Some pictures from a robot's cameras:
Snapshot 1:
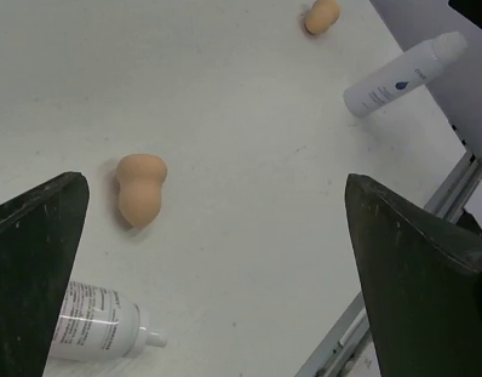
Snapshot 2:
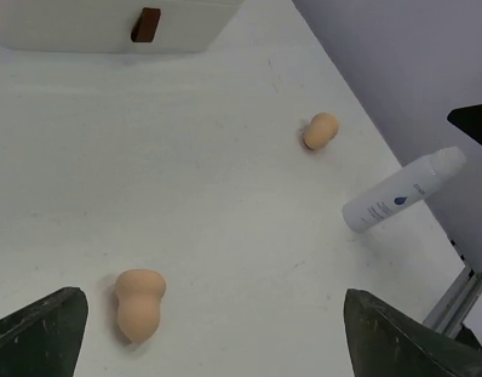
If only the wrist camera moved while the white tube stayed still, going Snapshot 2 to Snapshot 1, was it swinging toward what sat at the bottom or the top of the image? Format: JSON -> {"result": "the bottom"}
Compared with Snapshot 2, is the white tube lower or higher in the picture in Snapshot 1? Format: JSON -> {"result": "higher"}
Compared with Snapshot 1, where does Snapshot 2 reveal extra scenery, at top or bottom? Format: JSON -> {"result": "top"}
